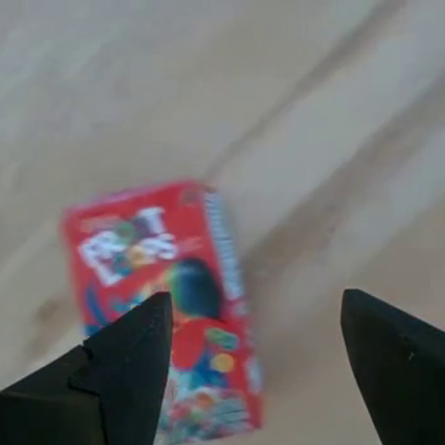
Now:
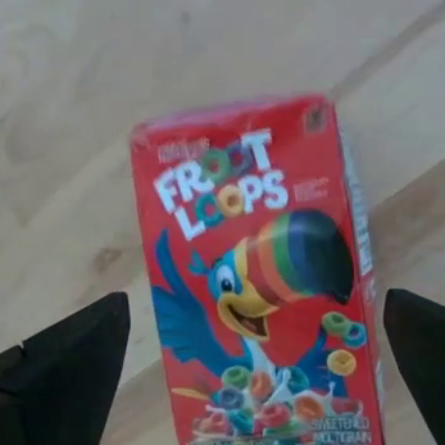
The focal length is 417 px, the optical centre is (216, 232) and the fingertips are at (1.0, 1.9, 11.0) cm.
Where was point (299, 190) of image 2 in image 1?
[183, 245]
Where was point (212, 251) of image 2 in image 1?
[127, 293]
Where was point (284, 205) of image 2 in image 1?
[174, 256]
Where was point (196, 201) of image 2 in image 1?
[113, 259]
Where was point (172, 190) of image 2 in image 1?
[95, 252]
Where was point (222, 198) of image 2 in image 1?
[131, 255]
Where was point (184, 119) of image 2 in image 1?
[99, 201]
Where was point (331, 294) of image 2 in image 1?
[209, 315]
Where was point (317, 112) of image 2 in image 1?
[190, 191]
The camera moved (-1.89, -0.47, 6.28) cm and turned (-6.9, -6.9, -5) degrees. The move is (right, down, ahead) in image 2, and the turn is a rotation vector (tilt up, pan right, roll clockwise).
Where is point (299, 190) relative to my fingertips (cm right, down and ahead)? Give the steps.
Same point in image 1: (183, 245)
Lens distortion: small
Corrected for the turn = (183, 245) rotated by (6.9, 6.9, 5) degrees = (234, 194)
Disparity in x = 234 − 299 = -65 px
Pixels from centre = 234 − 216 = 18 px
Depth = (focal length × move right − pixels from centre × move ahead) / disparity = (417 × (-1.89) − 18 × 6.28) / (-65) = (-788.13 − 113.04) / (-65) = -901.17 / (-65) = 13.9 cm
Right of the camera = (x − centre x) × depth / focal length = (299 − 216) × 13.9 / 417 = 2.8 cm
Down from the camera = (y − centre y) × depth / focal length = (190 − 232) × 13.9 / 417 = -1.4 cm
Offset = (right, down, depth) − fingertips = (2.8, -1.4, 13.9) − (1.0, 1.9, 11.0) = (1.8, -3.3, 2.9) cm
If I closed now, would that point be between the fingertips? no
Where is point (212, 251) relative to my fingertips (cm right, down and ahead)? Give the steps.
Same point in image 1: (127, 293)
Lens distortion: small
Corrected for the turn = (127, 293) rotated by (6.9, 6.9, 5) degrees = (176, 236)
Disparity in x = 176 − 212 = -36 px
Pixels from centre = 176 − 216 = -40 px
Depth = (focal length × move right − pixels from centre × move ahead) / disparity = (417 × (-1.89) − (-40) × 6.28) / (-36) = (-788.13 − (-251.2)) / (-36) = -536.93 / (-36) = 14.9 cm
Right of the camera = (x − centre x) × depth / focal length = (212 − 216) × 14.9 / 417 = -0.1 cm
Down from the camera = (y − centre y) × depth / focal length = (251 − 232) × 14.9 / 417 = 0.7 cm
Offset = (right, down, depth) − fingertips = (-0.1, 0.7, 14.9) − (1.0, 1.9, 11.0) = (-1.1, -1.2, 3.9) cm
If I closed now, would that point be between the fingertips? no
